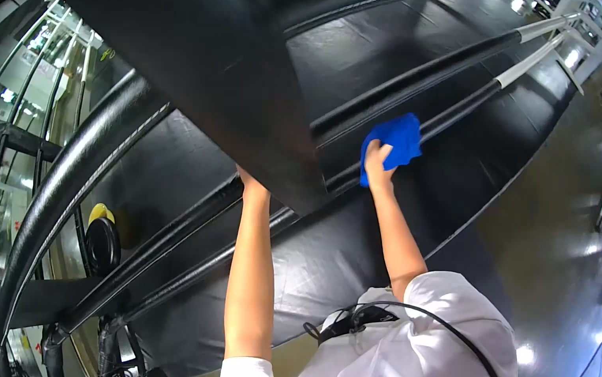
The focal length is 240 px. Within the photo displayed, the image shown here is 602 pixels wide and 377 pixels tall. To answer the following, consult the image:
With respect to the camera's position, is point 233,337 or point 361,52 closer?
point 233,337

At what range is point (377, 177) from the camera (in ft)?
1.75

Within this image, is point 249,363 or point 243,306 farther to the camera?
point 243,306

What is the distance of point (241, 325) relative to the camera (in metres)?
0.33

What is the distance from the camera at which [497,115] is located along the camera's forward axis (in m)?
1.13

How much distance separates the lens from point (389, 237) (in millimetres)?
503

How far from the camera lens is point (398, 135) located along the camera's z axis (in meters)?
0.51

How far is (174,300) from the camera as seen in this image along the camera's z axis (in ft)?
3.42

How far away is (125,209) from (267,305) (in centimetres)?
150.2

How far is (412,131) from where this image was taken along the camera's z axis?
0.51 metres

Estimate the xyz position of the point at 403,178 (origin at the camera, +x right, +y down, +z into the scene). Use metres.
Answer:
(0.652, -0.070, 1.447)

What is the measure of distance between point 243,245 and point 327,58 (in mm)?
1338

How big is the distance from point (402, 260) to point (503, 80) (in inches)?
38.18

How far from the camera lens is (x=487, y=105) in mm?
1162

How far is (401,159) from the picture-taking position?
1.698 ft

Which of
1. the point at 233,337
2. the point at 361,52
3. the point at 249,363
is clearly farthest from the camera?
the point at 361,52

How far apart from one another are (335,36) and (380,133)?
1.26 metres

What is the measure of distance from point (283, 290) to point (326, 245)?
11.64 inches

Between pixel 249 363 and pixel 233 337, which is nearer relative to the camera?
pixel 249 363

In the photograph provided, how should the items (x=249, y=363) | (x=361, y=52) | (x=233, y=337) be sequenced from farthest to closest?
(x=361, y=52), (x=233, y=337), (x=249, y=363)

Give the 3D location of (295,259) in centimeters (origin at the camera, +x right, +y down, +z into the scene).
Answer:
(-2.4, 32.5, 109.3)

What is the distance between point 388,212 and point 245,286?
1.119ft

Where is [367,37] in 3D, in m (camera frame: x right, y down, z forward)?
(0.430, -0.992, 1.325)
